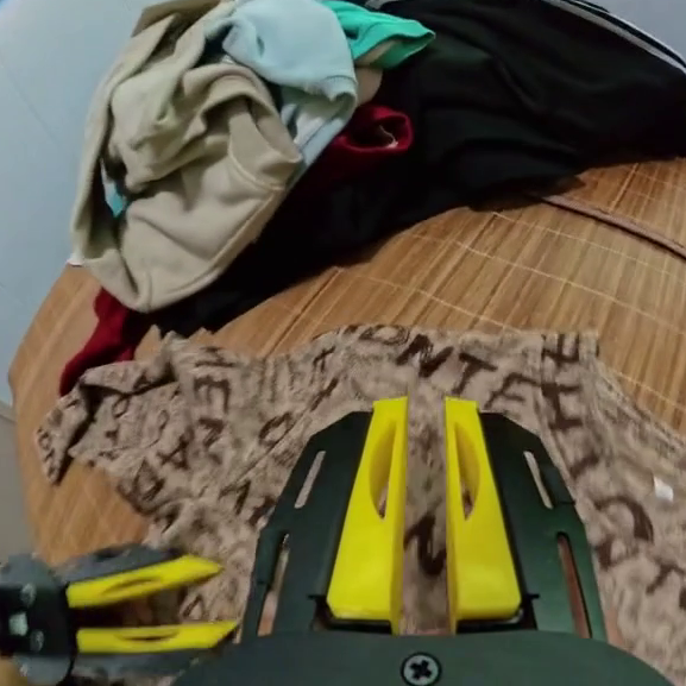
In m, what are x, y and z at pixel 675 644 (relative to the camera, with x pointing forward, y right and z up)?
(0.064, 0.178, -0.160)

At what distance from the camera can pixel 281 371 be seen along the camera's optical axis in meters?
0.275

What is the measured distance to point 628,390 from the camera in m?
0.168

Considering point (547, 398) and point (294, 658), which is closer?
point (294, 658)

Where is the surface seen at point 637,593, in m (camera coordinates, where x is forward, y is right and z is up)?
(0.096, 0.158, -0.132)

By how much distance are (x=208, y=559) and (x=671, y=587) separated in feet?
1.035

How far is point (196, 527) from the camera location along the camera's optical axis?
22.4 cm

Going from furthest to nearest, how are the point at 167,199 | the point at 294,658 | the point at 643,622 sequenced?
the point at 167,199
the point at 643,622
the point at 294,658

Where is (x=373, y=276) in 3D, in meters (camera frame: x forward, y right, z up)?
(0.314, 0.028, 0.063)

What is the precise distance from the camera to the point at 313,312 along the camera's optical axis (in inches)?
12.54

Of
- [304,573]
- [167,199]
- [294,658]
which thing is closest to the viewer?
[294,658]

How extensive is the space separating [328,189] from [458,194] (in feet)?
0.423

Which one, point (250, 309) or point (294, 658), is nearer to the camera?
point (294, 658)

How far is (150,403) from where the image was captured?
33.0cm

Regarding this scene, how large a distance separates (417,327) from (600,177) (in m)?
0.300

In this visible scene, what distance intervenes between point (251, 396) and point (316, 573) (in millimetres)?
208

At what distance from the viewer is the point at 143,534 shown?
0.827 feet

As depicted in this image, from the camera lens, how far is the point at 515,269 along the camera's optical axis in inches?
10.22

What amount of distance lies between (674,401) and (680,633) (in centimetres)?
15.6

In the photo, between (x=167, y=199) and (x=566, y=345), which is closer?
(x=566, y=345)

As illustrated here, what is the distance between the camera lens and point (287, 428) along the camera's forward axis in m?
0.233

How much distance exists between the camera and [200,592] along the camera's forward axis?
0.651 ft

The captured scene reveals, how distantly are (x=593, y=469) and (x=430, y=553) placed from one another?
111mm
